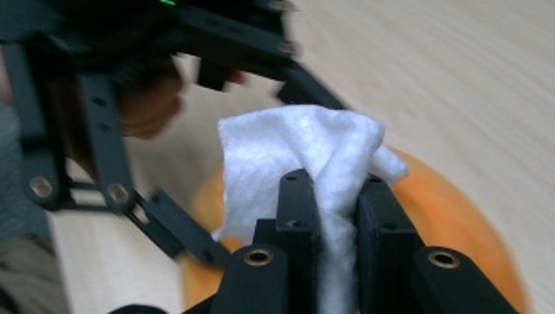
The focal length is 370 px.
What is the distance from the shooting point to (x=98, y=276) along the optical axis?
0.211 metres

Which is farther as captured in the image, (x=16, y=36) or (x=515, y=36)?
(x=515, y=36)

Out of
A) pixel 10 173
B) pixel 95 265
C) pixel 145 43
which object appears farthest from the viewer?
pixel 10 173

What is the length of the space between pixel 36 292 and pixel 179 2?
281mm

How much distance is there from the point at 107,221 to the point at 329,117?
0.183 metres

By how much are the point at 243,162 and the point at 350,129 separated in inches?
1.32

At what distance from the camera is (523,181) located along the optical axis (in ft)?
0.762

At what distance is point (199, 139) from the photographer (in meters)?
0.274

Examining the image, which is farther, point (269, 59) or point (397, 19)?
point (397, 19)

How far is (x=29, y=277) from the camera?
0.311 metres

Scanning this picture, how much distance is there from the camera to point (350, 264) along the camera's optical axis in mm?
82

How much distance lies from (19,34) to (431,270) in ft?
0.463

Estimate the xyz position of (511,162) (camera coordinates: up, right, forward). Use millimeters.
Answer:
(-4, 160, 242)

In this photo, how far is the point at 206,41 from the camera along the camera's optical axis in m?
0.157

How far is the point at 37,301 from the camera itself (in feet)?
0.982

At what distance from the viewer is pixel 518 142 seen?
253 mm

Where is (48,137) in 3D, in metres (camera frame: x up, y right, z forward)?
(0.006, -0.074, 0.122)

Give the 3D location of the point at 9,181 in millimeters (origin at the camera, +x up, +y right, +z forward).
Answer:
(-74, -797, 1118)

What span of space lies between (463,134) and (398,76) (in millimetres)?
74

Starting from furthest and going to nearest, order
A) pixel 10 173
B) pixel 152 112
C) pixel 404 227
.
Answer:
1. pixel 10 173
2. pixel 152 112
3. pixel 404 227

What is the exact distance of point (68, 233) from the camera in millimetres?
230

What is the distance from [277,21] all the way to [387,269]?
13.2cm

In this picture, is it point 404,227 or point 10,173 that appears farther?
point 10,173
